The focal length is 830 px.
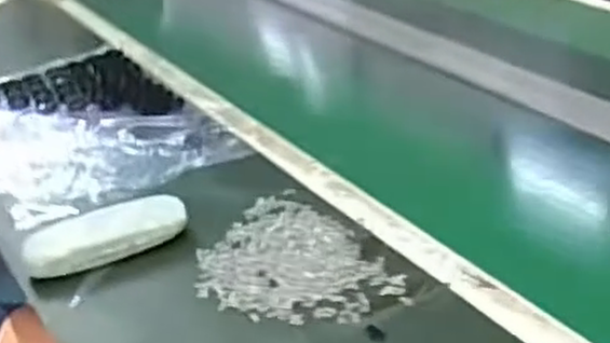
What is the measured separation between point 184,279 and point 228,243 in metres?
0.060

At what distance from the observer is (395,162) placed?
1703mm

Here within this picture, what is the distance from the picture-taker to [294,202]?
875 mm

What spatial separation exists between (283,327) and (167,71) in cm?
64.3

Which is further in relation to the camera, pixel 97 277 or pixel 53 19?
pixel 53 19

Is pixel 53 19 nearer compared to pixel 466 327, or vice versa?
pixel 466 327

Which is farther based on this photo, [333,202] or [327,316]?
[333,202]

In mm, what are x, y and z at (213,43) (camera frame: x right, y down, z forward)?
(-188, -264, 1761)

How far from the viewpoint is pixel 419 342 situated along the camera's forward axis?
2.206ft

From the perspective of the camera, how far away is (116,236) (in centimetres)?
80.4

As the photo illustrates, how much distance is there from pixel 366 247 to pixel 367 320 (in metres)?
0.108

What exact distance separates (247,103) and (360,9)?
1.017ft

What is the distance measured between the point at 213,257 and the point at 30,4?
87.8cm

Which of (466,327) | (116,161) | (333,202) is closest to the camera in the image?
(466,327)

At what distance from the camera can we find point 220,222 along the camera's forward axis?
0.854 meters

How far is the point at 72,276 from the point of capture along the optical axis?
31.67 inches

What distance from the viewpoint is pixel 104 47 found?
4.214 feet

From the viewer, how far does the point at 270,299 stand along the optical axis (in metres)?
0.741

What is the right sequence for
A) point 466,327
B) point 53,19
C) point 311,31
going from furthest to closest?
1. point 311,31
2. point 53,19
3. point 466,327

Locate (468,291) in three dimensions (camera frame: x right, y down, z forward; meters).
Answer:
(0.143, 0.106, 0.715)

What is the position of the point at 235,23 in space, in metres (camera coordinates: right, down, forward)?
(-0.138, -0.300, 1.724)

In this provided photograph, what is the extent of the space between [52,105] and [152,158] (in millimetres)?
239

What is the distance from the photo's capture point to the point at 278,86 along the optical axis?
1.761 meters
